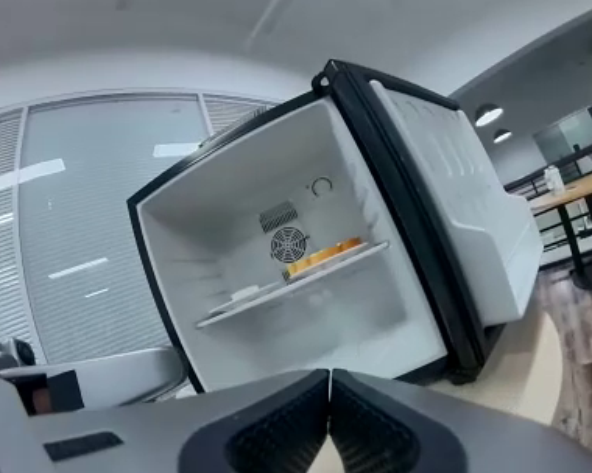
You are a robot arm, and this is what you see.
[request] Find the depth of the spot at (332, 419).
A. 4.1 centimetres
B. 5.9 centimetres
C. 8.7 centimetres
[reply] C
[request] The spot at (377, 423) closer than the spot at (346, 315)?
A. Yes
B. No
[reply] A
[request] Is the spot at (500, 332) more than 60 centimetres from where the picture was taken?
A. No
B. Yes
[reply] A
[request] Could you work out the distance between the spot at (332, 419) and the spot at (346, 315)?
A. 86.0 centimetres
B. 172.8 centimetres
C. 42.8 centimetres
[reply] C
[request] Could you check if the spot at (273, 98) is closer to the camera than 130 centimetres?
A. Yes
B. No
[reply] B
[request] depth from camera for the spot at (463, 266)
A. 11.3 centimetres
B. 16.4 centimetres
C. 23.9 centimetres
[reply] C
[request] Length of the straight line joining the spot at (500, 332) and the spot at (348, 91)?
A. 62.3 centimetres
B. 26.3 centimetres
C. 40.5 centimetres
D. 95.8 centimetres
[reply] C
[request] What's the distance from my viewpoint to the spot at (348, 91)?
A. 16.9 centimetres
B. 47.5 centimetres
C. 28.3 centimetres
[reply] C
